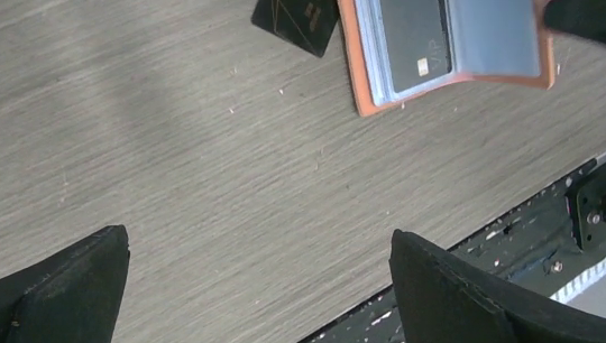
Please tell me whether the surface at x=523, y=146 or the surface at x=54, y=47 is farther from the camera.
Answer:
surface at x=523, y=146
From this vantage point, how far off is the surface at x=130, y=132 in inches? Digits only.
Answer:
10.4
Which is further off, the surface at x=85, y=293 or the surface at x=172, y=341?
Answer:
surface at x=172, y=341
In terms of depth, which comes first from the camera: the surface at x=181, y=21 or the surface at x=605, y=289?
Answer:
surface at x=181, y=21
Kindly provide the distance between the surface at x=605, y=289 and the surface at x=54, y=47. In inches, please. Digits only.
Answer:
21.5
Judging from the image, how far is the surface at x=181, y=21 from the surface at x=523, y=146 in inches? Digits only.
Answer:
11.7
